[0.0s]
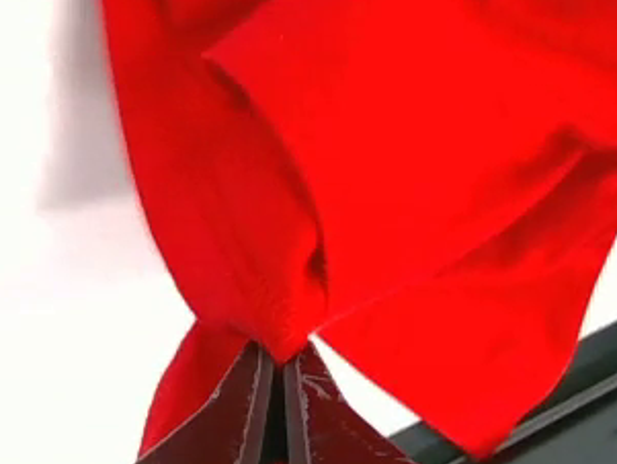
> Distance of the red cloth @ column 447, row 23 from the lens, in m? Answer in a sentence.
From the look of it, the red cloth @ column 447, row 23 is 0.264 m from the camera.
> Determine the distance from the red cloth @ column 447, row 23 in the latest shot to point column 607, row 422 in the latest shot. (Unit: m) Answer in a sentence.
Taking depth into account, the red cloth @ column 447, row 23 in the latest shot and point column 607, row 422 in the latest shot are 0.240 m apart.
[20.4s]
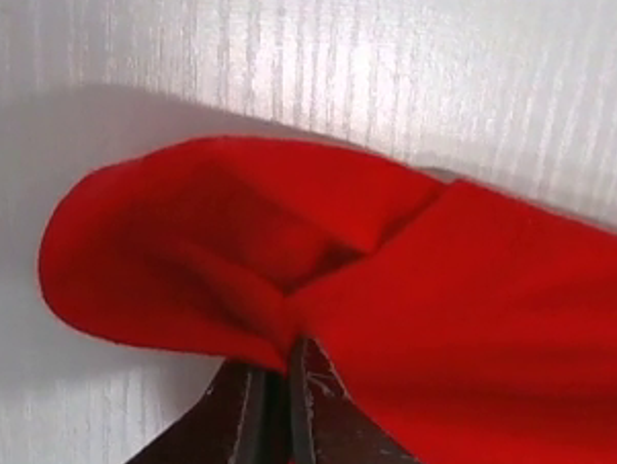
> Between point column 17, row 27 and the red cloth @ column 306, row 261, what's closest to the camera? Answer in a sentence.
In the depth comparison of point column 17, row 27 and the red cloth @ column 306, row 261, the closer one is point column 17, row 27.
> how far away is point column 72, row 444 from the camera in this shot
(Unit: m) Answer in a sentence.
From the look of it, point column 72, row 444 is 0.149 m from the camera.
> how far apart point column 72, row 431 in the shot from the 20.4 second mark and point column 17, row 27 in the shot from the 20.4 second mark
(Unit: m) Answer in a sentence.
Going straight from point column 72, row 431 in the shot from the 20.4 second mark to point column 17, row 27 in the shot from the 20.4 second mark covers 0.073 m.
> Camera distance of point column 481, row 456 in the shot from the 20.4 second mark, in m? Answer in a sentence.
The distance from the camera to point column 481, row 456 in the shot from the 20.4 second mark is 0.170 m.
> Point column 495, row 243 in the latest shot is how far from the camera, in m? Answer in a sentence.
The photo places point column 495, row 243 in the latest shot at a depth of 0.158 m.
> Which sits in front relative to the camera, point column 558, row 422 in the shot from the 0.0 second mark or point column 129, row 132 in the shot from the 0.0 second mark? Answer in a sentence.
Between point column 558, row 422 in the shot from the 0.0 second mark and point column 129, row 132 in the shot from the 0.0 second mark, the one closer to the camera is point column 129, row 132 in the shot from the 0.0 second mark.
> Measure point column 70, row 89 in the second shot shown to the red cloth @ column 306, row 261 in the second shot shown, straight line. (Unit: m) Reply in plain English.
Straight-line distance, point column 70, row 89 in the second shot shown to the red cloth @ column 306, row 261 in the second shot shown: 0.050 m.
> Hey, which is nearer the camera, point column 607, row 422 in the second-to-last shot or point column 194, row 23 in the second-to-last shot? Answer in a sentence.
Between point column 607, row 422 in the second-to-last shot and point column 194, row 23 in the second-to-last shot, the one closer to the camera is point column 194, row 23 in the second-to-last shot.
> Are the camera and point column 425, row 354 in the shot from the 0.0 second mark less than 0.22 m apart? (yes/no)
no
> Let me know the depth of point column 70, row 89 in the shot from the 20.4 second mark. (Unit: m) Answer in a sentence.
The distance between the lens and point column 70, row 89 in the shot from the 20.4 second mark is 0.128 m.
